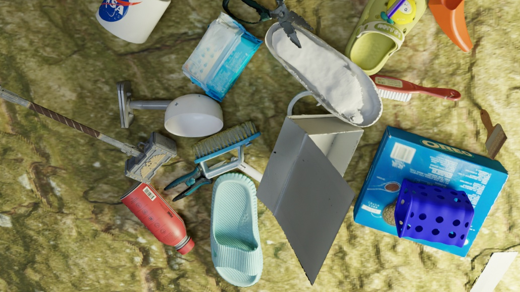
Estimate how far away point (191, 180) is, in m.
0.930
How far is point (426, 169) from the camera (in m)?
0.862
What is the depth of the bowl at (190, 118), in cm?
85.8
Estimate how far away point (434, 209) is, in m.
0.782
